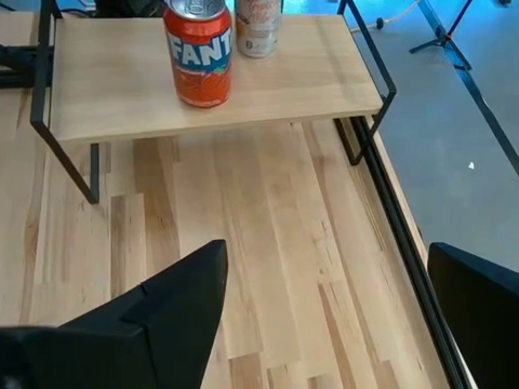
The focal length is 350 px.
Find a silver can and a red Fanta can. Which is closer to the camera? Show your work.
Silver can: at (262, 26), depth ~ 44.7 cm
Red Fanta can: at (197, 21), depth ~ 32.3 cm
Compare the depths: 32.3 < 44.7
Answer: red Fanta can
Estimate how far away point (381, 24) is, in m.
2.270
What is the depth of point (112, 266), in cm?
45.8
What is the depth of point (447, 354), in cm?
47.1
